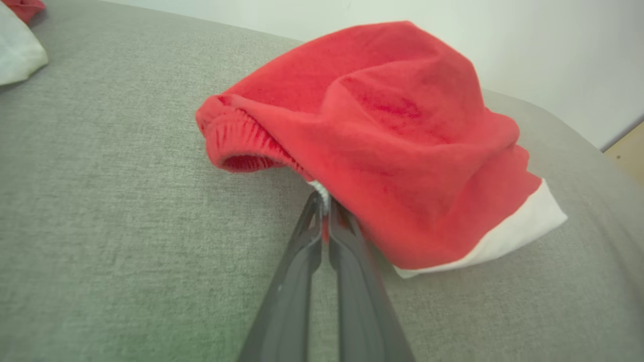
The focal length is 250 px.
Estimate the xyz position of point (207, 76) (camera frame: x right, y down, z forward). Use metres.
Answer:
(-0.093, -0.093, 0.191)

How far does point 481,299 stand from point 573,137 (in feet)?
1.666

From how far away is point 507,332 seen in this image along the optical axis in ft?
0.448

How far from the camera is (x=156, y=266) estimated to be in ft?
0.338

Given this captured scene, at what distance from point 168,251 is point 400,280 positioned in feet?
0.385

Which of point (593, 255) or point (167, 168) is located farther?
point (593, 255)

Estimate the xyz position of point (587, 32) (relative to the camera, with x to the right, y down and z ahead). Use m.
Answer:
(0.689, -0.420, 0.583)

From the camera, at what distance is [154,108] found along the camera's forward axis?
152mm

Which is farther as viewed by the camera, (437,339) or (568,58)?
(568,58)

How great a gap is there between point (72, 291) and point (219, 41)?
0.813ft

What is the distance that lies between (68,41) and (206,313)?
0.243 metres

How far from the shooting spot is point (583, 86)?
71.4 cm

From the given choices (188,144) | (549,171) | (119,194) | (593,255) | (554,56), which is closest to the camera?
(119,194)

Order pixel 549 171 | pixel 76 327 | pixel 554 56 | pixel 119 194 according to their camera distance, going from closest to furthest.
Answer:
pixel 76 327
pixel 119 194
pixel 549 171
pixel 554 56

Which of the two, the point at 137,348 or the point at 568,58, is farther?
the point at 568,58

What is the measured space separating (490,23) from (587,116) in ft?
2.100

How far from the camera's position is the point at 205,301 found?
10.1 cm

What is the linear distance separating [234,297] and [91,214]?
7.6cm

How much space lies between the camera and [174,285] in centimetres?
10.1

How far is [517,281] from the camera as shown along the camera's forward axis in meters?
0.160

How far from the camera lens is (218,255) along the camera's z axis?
113 mm

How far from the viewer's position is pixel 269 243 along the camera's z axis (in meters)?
0.123

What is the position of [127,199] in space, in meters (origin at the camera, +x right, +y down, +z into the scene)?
(-0.095, 0.004, 0.114)
